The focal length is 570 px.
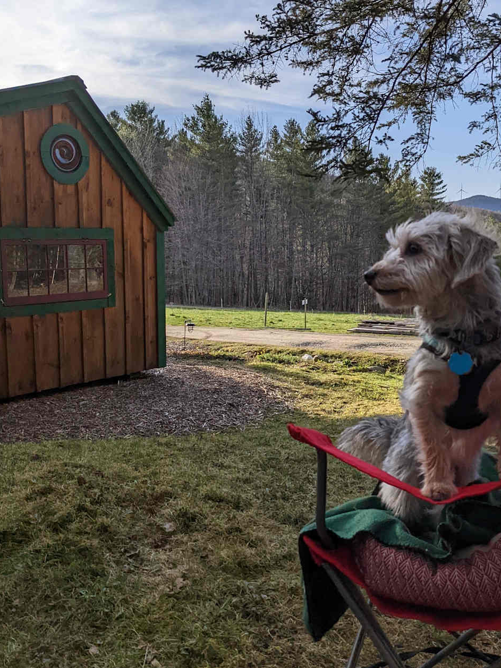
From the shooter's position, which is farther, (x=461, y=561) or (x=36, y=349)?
(x=36, y=349)

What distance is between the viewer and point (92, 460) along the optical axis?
15.8ft

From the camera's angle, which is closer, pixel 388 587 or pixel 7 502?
pixel 388 587

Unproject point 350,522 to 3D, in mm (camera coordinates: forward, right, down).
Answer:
(1859, 329, 615)

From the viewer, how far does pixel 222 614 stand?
2.98 m

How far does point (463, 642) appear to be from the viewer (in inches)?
85.3

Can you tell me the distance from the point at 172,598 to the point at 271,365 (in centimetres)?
702

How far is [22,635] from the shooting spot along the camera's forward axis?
9.06ft

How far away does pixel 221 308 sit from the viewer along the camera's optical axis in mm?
30503

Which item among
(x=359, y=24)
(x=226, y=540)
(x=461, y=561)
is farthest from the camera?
(x=359, y=24)

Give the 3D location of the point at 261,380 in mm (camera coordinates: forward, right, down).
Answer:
(8767, 176, 712)

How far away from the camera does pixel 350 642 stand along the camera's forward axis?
2.84 m

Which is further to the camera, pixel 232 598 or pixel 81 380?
pixel 81 380

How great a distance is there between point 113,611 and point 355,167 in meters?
3.68

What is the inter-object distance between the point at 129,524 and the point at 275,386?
478cm

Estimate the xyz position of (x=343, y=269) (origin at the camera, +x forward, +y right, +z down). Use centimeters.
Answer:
(3443, 569, -396)

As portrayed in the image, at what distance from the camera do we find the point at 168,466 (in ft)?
16.0

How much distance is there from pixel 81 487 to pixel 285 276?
104 feet

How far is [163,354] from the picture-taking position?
29.5ft

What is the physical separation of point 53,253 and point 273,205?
2881cm

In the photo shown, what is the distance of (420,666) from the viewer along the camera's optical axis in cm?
245

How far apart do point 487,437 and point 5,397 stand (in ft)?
21.5

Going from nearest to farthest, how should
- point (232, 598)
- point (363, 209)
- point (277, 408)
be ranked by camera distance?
point (232, 598), point (277, 408), point (363, 209)
